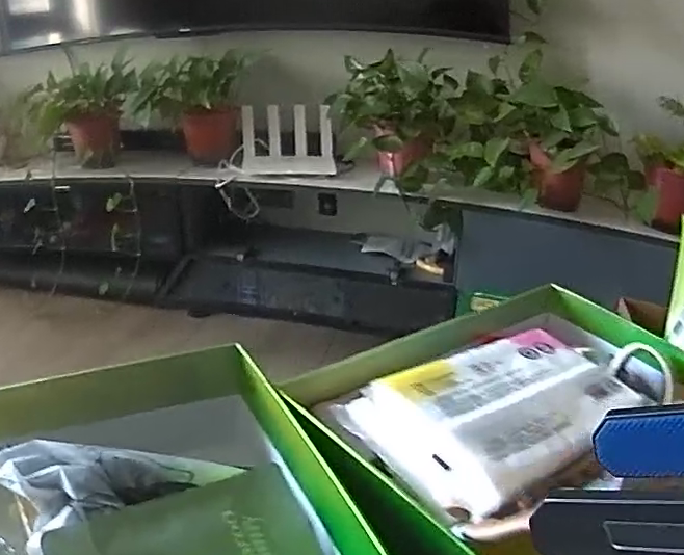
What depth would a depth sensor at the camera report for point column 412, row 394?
0.30 m.
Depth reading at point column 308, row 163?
1.58 m.
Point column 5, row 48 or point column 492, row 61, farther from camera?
Point column 5, row 48.
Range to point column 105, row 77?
1.59 m.
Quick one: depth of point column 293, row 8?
1.56 m.
